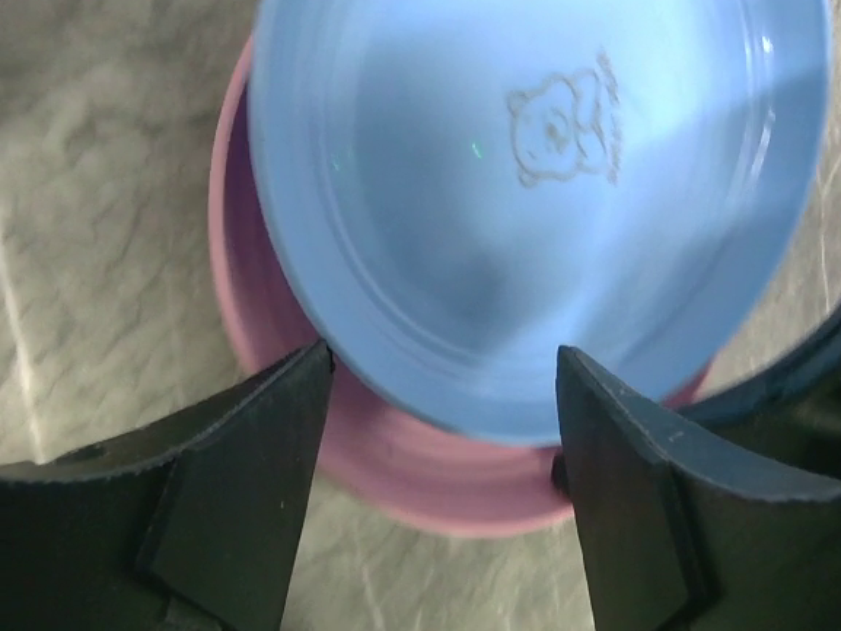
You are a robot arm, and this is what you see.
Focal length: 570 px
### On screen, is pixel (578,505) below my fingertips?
Yes.

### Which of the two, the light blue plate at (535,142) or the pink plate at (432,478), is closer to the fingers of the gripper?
Between the light blue plate at (535,142) and the pink plate at (432,478), my fingertips are closest to the pink plate.

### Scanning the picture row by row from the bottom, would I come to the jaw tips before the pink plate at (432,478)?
No.

